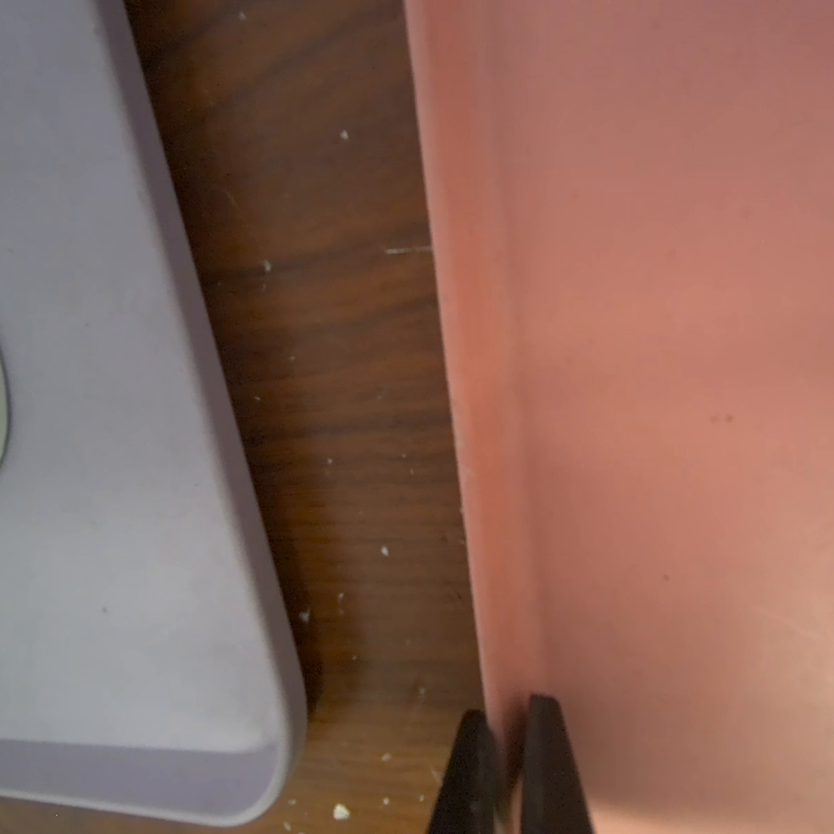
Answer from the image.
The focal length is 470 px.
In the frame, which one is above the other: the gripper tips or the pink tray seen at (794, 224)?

The pink tray seen at (794, 224)

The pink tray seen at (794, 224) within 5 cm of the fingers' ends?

No

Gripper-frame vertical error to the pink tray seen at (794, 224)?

Up: 8.2 cm

